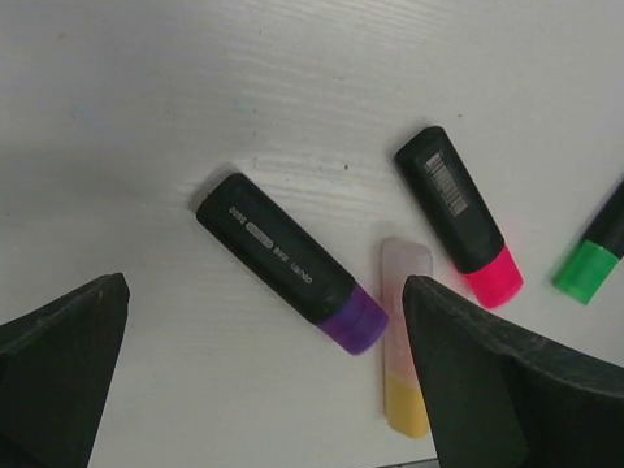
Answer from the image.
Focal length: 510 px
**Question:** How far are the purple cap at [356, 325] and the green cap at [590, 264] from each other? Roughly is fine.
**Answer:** 15 centimetres

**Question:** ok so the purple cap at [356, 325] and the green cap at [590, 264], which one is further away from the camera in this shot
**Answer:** the green cap

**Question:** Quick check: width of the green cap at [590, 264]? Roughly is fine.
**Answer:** 3 centimetres

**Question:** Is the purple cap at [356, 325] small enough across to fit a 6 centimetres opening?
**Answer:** yes

